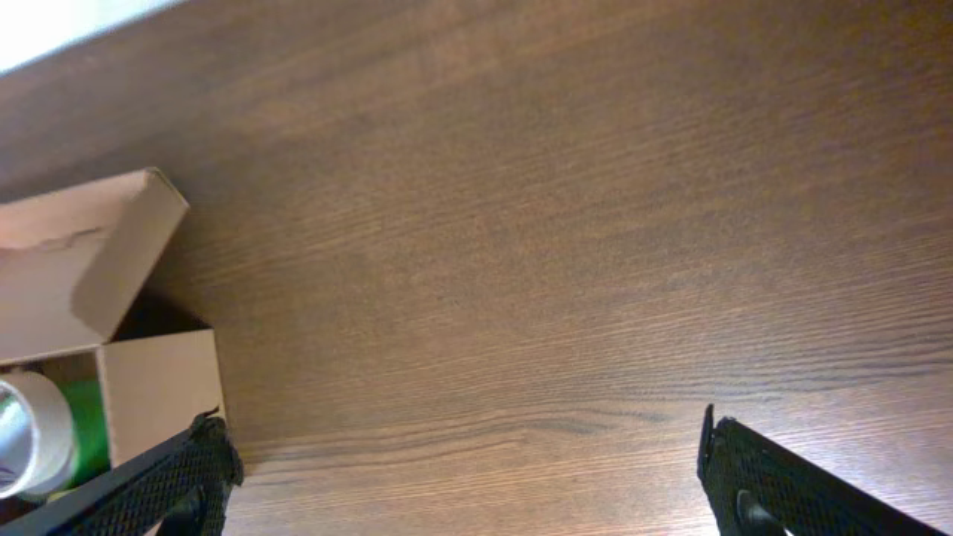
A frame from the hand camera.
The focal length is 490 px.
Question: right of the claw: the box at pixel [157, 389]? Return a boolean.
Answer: false

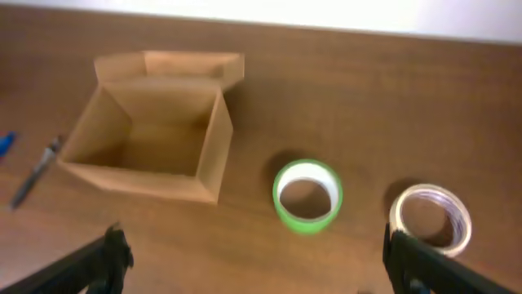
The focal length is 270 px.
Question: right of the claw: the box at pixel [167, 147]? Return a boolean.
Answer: false

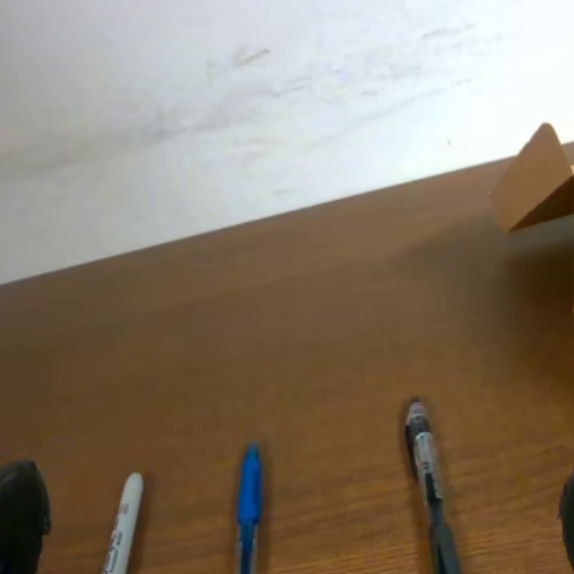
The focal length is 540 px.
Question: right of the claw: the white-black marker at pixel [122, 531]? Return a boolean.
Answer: false

